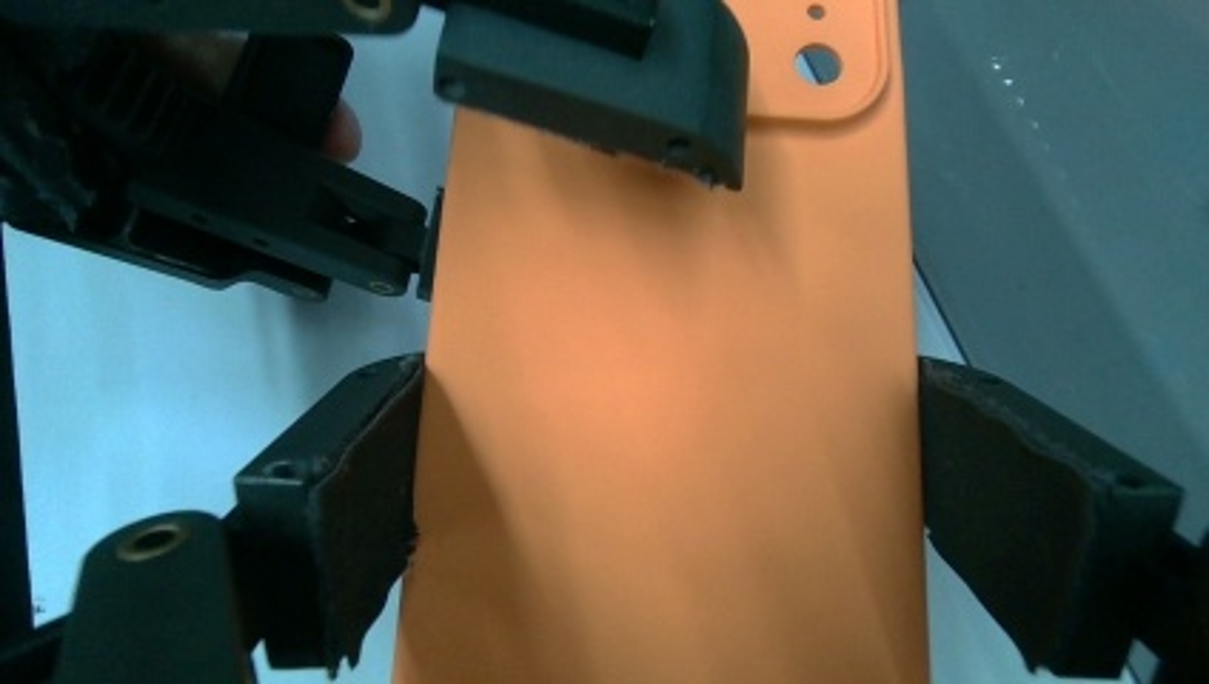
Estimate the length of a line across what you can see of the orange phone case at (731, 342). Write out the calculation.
Real size ≈ 6.4 cm
Edge pixels: (431, 342), (911, 342)
Size in the image = 911 − 431 = 480 px
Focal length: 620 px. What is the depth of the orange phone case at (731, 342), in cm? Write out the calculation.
Distance = focal length × real size / size in the image = 620 × 6.4 / 480 = 8.3 cm
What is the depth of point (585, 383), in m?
0.082
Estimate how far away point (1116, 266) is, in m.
0.159
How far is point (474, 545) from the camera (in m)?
0.079
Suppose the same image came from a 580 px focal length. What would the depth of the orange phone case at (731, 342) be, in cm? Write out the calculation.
Distance = focal length × real size / size in the image = 580 × 6.4 / 480 = 7.7 cm
